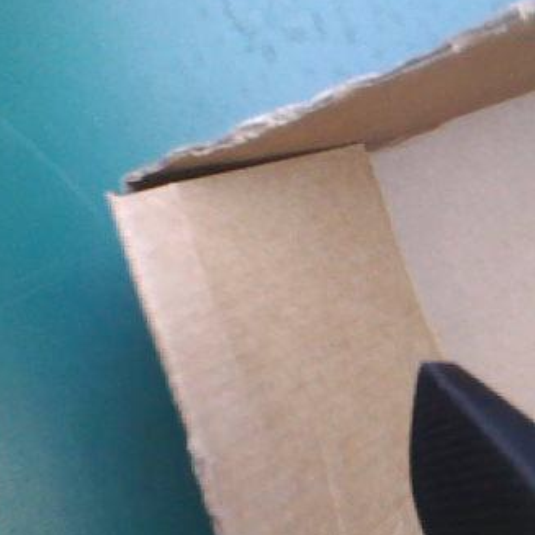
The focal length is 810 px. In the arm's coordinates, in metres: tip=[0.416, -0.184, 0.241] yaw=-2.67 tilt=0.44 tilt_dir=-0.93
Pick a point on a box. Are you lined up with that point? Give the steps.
Box: at (496, 206)
Where the gripper would land: (234, 341)
Error right in the picture ≈ 0.088 m
Error up in the picture ≈ 0.043 m
Picture right, in the arm's axes = (cos(yaw), sin(yaw)) = (cos(-2.67), sin(-2.67)) = (-0.891, -0.454)
Picture up, in the arm's axes = (-sin(yaw), cos(yaw)) = (0.454, -0.891)
Move = error right · picture right + error up · picture up = 0.088 · (-0.891, -0.454) + 0.043 · (0.454, -0.891) = (-0.059, -0.078) m
New position = tip + move = (0.416, -0.184) + (-0.059, -0.078) = (0.357, -0.262) m
Length of the move = √((-0.059)² + (-0.078)²) = 0.098 m
Lined up (within 0.02 m)? 0.098 ≥ 0.02, so no
